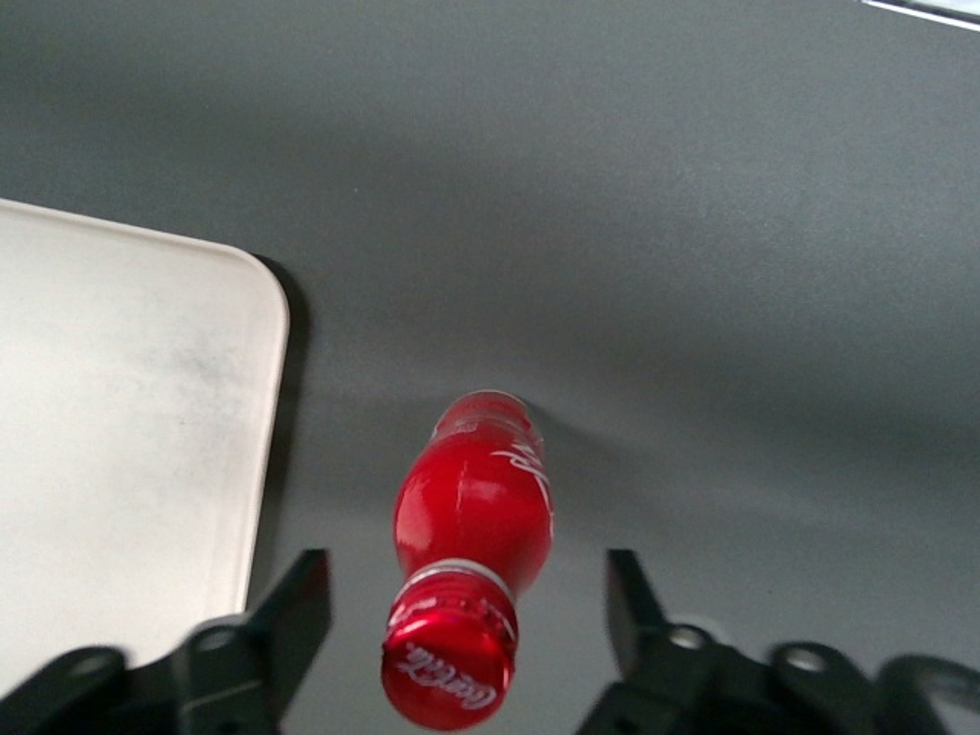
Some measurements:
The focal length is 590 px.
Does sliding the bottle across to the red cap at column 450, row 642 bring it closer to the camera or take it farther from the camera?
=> Closer.
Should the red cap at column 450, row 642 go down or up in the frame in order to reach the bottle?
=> Up.
